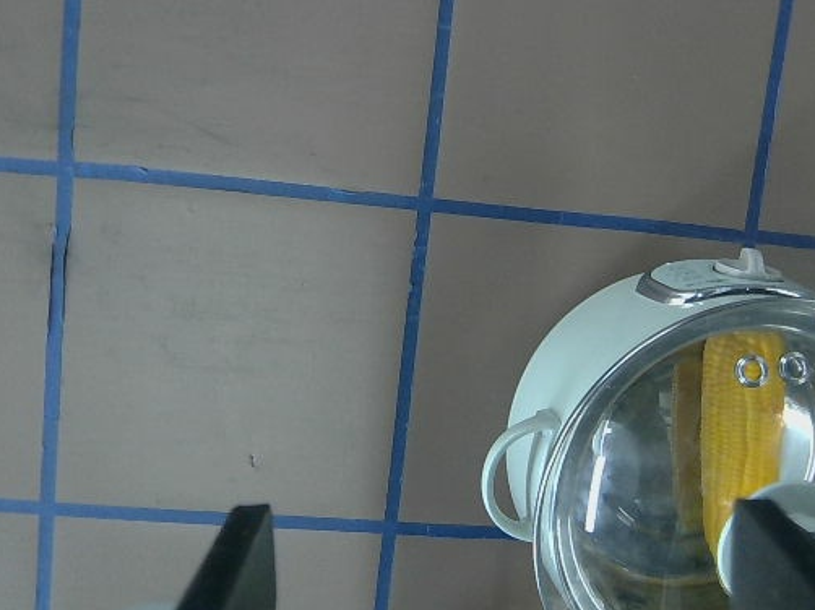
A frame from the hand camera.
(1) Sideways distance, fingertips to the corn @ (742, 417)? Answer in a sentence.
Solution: The lateral offset of the corn @ (742, 417) from the gripper fingertips is 17.8 centimeters to the right.
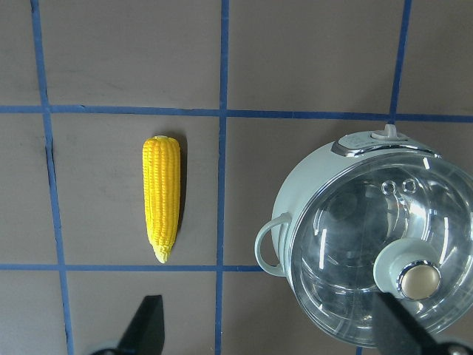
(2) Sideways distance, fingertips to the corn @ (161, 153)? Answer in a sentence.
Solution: The lateral offset of the corn @ (161, 153) from the gripper fingertips is 11.1 centimeters to the left.
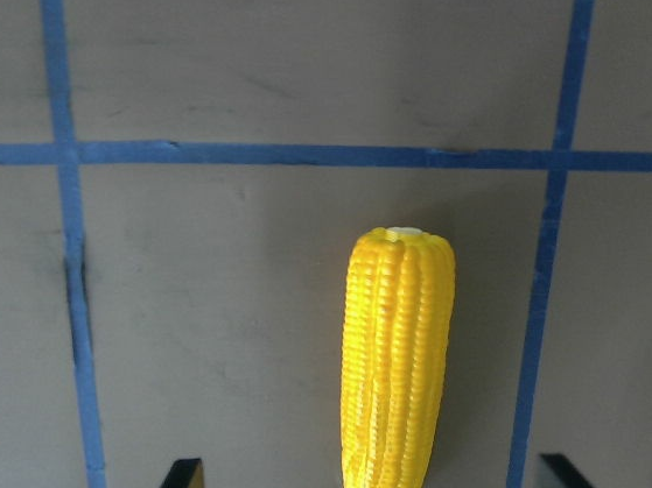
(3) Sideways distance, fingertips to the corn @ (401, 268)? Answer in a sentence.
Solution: The lateral offset of the corn @ (401, 268) from the gripper fingertips is 2.3 centimeters to the right.
